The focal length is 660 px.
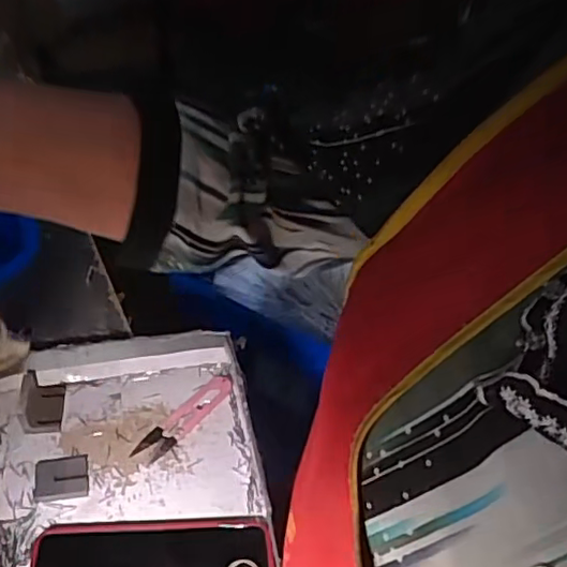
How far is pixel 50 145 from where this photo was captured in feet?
0.95

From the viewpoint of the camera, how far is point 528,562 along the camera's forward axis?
20.1 cm

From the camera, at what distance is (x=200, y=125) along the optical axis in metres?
0.34

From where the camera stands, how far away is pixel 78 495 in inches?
17.99

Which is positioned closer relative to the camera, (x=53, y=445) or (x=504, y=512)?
(x=504, y=512)

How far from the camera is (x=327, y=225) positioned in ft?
1.17

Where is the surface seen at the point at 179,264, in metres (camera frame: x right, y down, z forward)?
(-0.058, -0.010, 0.365)

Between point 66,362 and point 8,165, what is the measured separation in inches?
11.25

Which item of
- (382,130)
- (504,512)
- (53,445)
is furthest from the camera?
(53,445)

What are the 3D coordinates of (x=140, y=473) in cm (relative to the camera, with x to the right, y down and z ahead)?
(-10.7, 14.2, 47.6)

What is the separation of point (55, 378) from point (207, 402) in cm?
13.2

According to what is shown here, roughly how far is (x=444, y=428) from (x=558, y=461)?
0.04 meters

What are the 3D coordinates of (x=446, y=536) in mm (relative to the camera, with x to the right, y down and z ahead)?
(54, 85, 222)

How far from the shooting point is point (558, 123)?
23.5cm

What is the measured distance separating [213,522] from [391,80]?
30.6 cm

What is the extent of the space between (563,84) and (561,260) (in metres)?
0.06

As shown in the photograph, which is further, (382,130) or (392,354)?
(382,130)

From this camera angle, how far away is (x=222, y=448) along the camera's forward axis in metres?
0.50

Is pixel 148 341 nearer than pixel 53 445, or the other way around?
pixel 53 445

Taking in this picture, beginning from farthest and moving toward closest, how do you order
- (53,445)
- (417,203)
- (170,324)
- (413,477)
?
(170,324) → (53,445) → (417,203) → (413,477)

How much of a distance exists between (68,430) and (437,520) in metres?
0.36

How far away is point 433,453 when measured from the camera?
23.1 cm

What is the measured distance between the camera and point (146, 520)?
448mm
